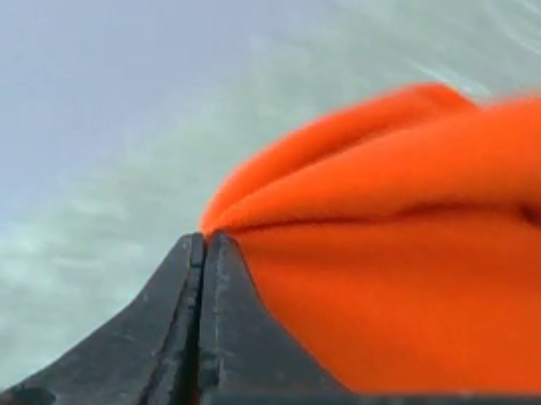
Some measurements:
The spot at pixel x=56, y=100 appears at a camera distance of seventy-one centimetres.
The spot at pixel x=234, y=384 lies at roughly eight centimetres from the camera.
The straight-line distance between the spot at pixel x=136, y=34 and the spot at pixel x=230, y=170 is fifteen centimetres.
